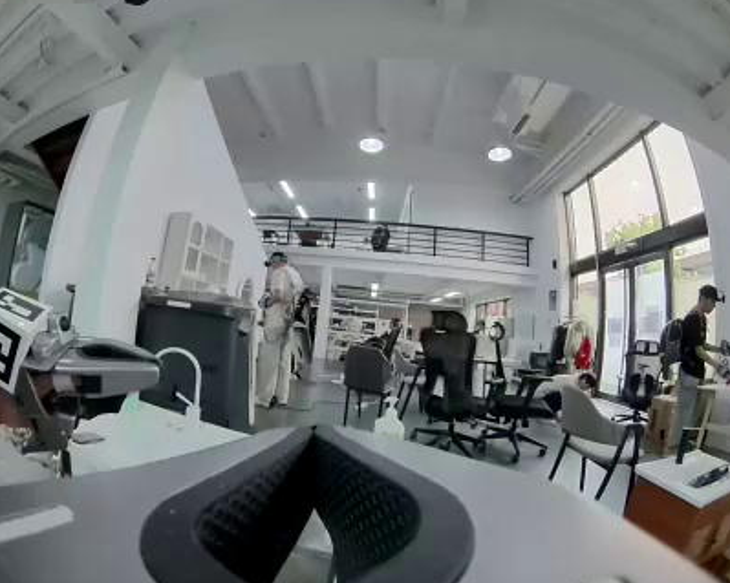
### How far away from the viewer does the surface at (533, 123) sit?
Close to 183.8 in.

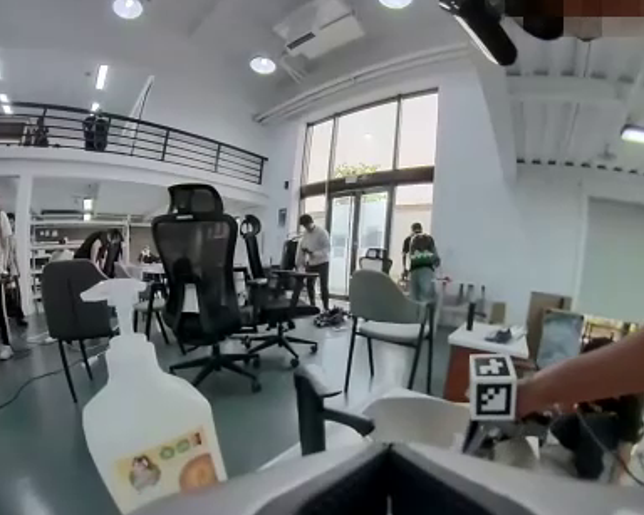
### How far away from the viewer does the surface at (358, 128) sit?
Close to 219.7 in.

